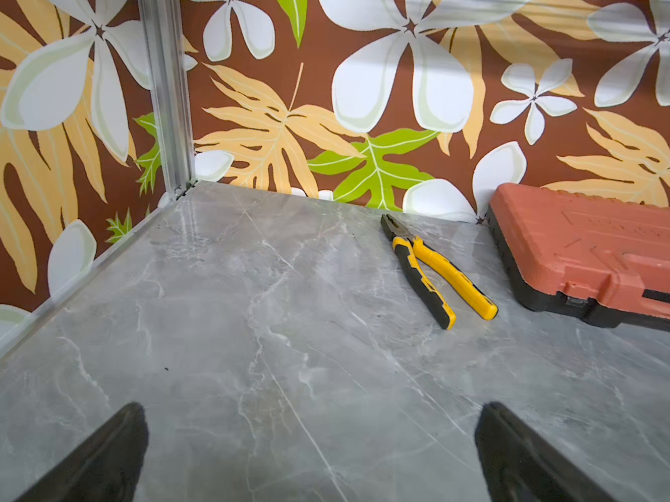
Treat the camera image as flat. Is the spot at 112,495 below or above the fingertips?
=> below
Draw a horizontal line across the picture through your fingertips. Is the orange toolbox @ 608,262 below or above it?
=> above
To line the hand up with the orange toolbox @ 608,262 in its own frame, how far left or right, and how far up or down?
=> 10.8 inches to the right, 3.0 inches down
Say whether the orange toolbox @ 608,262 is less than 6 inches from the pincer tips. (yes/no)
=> no
